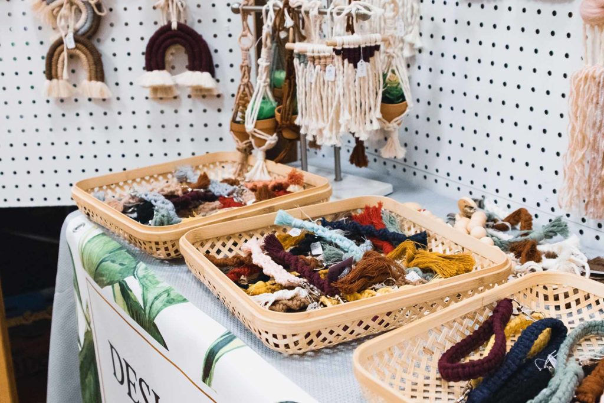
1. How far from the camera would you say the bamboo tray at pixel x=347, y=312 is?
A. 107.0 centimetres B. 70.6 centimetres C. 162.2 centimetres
A
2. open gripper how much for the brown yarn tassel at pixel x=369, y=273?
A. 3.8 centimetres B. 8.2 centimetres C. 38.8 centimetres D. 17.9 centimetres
A
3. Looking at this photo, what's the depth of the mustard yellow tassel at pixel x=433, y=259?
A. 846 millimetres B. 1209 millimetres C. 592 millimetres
B
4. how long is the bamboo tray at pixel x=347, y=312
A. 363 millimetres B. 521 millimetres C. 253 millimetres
A
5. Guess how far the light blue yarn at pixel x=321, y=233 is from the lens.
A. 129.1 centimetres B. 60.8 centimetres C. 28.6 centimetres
A
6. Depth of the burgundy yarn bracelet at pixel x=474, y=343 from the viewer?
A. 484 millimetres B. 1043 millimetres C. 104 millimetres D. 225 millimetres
B
